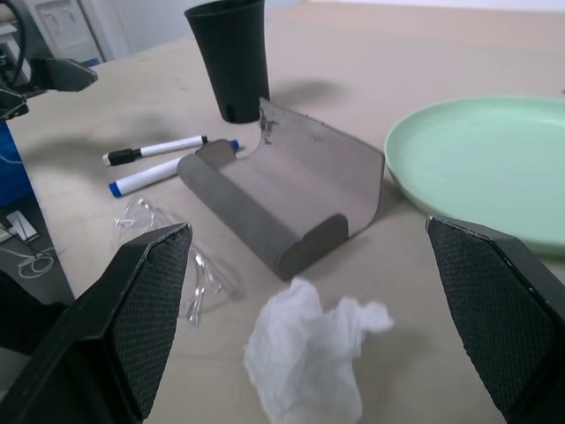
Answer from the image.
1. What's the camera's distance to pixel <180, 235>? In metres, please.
The estimated depth of pixel <180, 235> from the camera is 0.096m.
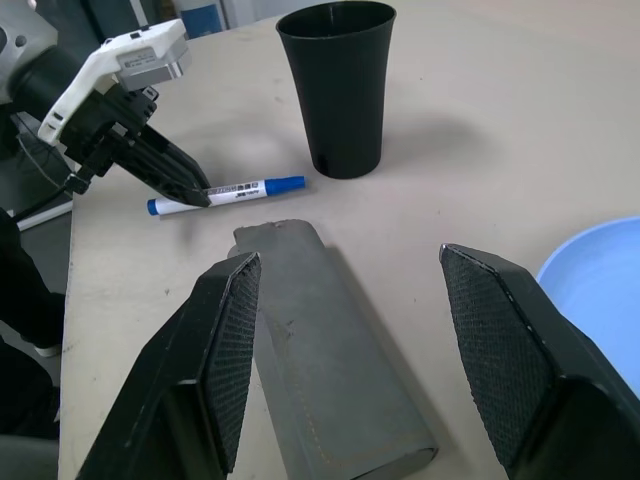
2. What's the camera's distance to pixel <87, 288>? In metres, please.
The estimated depth of pixel <87, 288> from the camera is 0.273m.
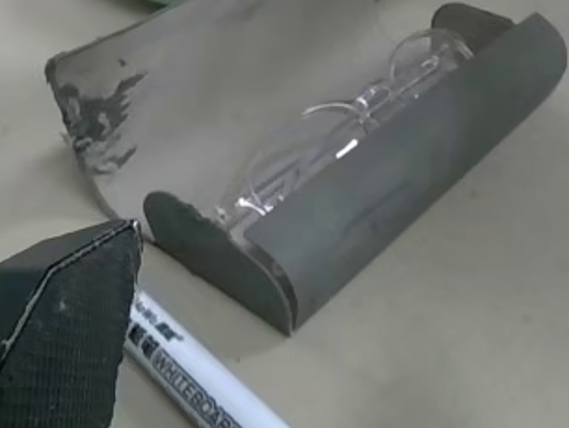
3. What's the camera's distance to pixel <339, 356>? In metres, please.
The estimated depth of pixel <339, 356> from the camera is 0.181m.
